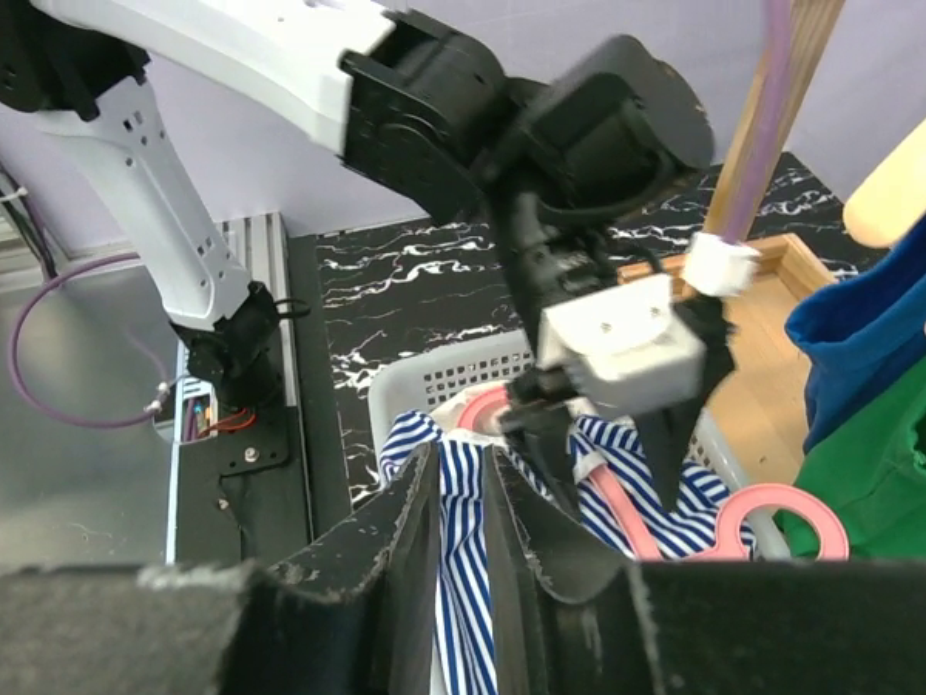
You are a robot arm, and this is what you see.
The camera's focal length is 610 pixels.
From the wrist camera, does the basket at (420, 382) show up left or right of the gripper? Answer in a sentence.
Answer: The basket at (420, 382) is positioned to the gripper's left.
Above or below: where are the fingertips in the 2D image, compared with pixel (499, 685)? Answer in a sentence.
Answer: In the 2D image, the fingertips are above pixel (499, 685).
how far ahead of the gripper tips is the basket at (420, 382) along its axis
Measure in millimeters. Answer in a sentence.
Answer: Measured along the approach axis, the fingertips are short of the basket at (420, 382) by 266 mm.
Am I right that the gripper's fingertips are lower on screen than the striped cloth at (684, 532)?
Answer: No.
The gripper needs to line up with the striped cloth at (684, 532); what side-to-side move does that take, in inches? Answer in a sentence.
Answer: The horizontal offset in the image from the tool tip to the striped cloth at (684, 532) is 6.1 in right.
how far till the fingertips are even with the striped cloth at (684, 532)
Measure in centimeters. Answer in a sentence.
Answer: Projected onto the approach axis, the distance from the fingertips to the striped cloth at (684, 532) comes to 10.6 cm.
